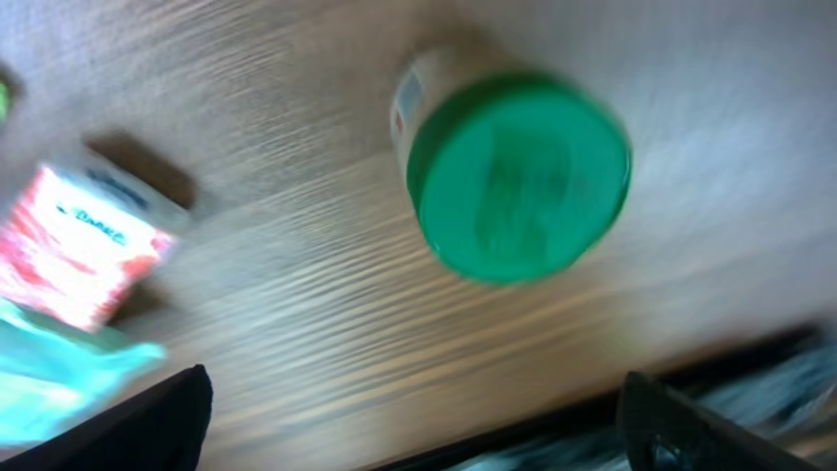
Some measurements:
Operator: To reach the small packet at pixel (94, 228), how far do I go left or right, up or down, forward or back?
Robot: Go 5.1 in left, 0.1 in up and 3.3 in forward.
